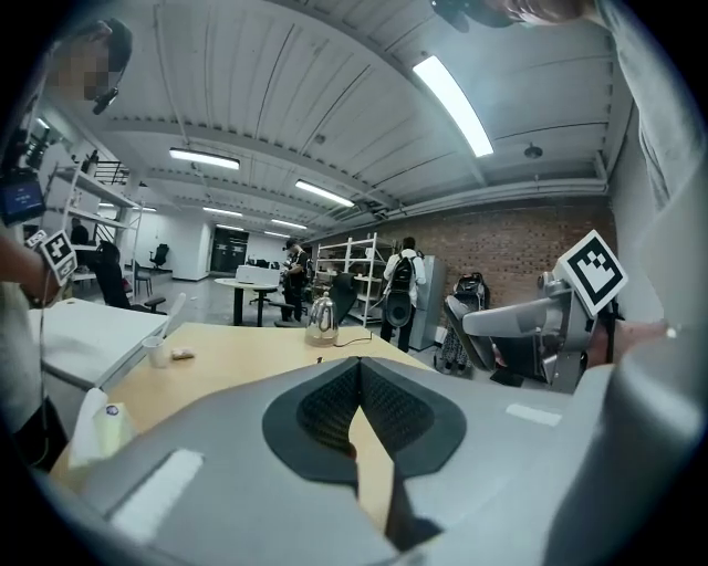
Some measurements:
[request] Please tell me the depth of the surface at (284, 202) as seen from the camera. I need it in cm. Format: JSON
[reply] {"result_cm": 378.0}
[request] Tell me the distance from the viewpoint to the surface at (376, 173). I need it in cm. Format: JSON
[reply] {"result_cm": 256.9}
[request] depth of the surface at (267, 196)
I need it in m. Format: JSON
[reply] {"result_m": 3.509}
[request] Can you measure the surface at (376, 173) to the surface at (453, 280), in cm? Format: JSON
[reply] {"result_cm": 223.7}
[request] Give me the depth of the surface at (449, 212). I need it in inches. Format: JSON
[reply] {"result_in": 106.6}
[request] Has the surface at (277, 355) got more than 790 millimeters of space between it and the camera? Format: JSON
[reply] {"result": false}
